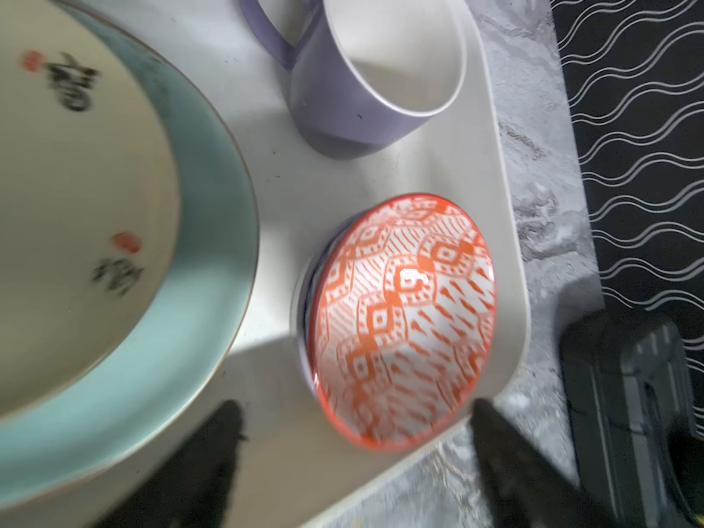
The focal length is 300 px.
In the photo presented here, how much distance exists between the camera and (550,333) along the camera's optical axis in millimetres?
340

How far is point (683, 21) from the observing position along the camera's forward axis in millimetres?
327

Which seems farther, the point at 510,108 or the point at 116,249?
the point at 510,108

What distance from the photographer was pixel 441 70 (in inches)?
7.02

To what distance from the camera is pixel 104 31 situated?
0.131 meters

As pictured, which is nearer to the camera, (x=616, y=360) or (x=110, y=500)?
(x=110, y=500)

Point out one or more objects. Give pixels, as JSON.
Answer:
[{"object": "mug", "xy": [372, 78]}]

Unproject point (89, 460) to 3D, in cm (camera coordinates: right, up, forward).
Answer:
(-11.2, -7.8, 13.4)

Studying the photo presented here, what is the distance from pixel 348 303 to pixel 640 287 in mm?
478

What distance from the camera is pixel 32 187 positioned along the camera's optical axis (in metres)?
0.120

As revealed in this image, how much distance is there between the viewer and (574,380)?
33.2 cm

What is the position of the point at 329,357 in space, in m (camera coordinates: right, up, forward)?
(-0.012, -0.046, 0.161)

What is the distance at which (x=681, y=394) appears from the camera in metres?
0.329

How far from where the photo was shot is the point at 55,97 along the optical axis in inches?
4.66

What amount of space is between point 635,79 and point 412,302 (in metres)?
0.464

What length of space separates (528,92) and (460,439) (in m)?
0.366

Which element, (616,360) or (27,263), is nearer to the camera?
(27,263)

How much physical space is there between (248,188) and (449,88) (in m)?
0.130
